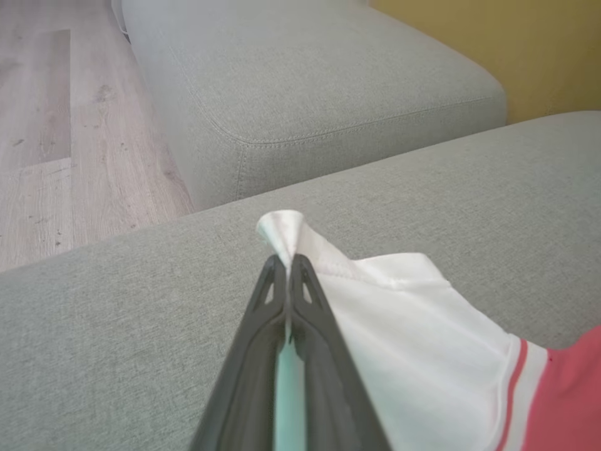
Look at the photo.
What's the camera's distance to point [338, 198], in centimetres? That's 26.9 centimetres.
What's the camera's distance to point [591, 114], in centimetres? That's 45.2 centimetres.
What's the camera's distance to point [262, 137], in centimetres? That's 39.4 centimetres.
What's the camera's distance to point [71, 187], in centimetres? That's 79.1 centimetres.
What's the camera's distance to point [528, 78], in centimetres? That's 57.6 centimetres.
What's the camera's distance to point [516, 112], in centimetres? That's 61.2 centimetres.
